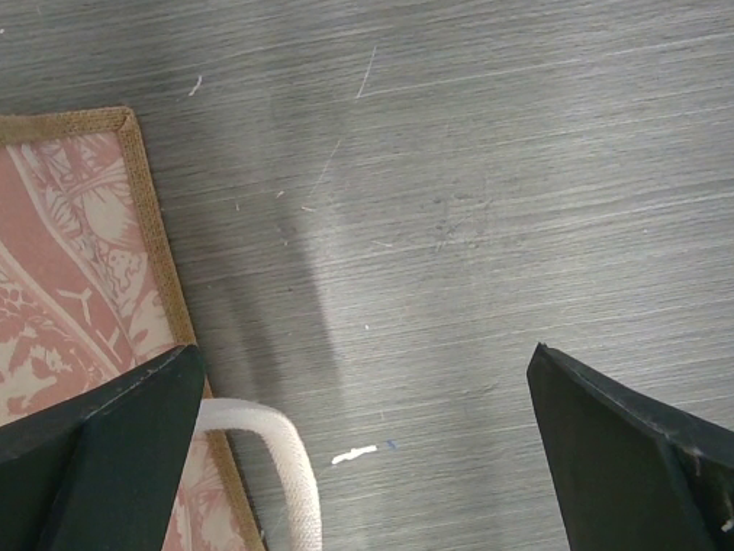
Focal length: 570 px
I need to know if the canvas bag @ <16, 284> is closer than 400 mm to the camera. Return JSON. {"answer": true}
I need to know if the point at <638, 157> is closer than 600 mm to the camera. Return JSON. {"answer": true}
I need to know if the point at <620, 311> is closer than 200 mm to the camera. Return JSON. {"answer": false}
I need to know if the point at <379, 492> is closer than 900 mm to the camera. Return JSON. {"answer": true}
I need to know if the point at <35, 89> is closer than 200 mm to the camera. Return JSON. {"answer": false}
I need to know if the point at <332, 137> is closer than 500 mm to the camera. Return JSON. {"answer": true}
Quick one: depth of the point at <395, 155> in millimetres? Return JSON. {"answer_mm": 320}
